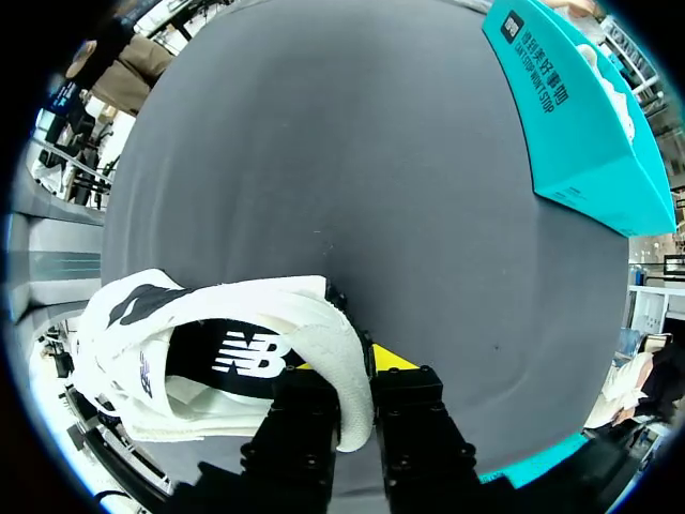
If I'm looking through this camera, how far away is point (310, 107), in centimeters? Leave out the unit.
18.7

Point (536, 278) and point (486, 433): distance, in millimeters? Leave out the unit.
197

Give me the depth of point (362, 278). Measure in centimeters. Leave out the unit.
18.7

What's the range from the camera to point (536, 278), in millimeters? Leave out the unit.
184

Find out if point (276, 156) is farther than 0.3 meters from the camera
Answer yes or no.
No

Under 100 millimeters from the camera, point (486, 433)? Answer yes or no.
No

